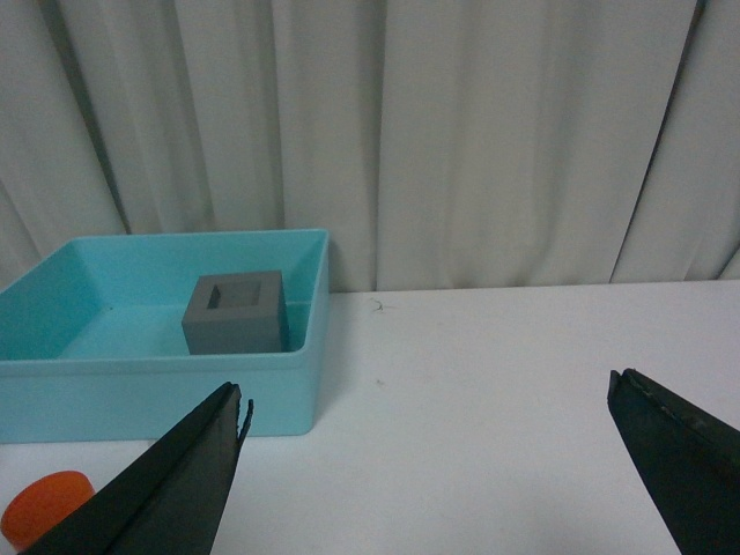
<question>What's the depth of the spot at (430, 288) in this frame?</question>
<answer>622 millimeters</answer>
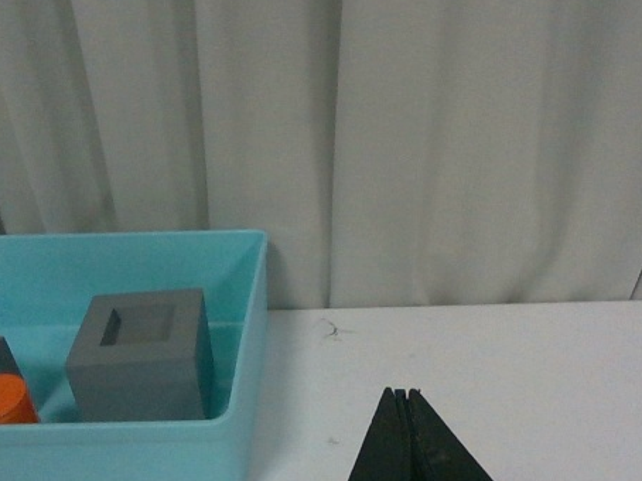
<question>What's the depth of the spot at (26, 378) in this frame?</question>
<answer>492 millimeters</answer>
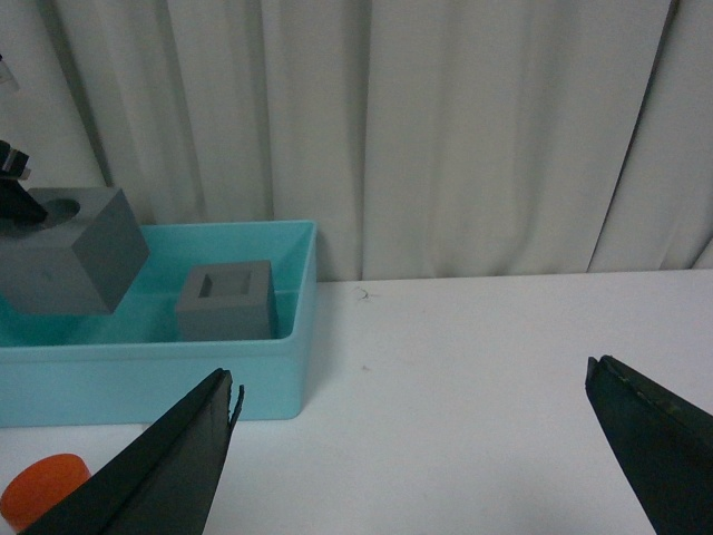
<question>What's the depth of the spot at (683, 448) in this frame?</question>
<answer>74 millimeters</answer>
